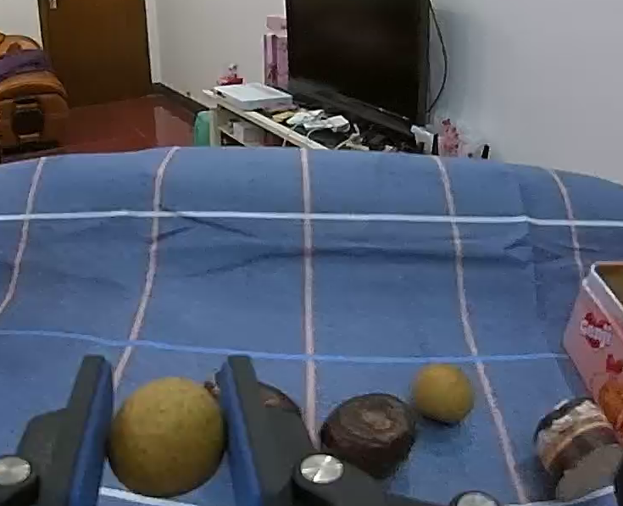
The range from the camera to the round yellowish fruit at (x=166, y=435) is 3.8 in.
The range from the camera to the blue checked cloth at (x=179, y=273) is 11.5 in.
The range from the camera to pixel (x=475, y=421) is 8.9 in.
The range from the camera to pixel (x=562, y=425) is 7.5 in.
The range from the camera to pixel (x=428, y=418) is 8.9 in.
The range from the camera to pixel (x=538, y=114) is 52.3 in.
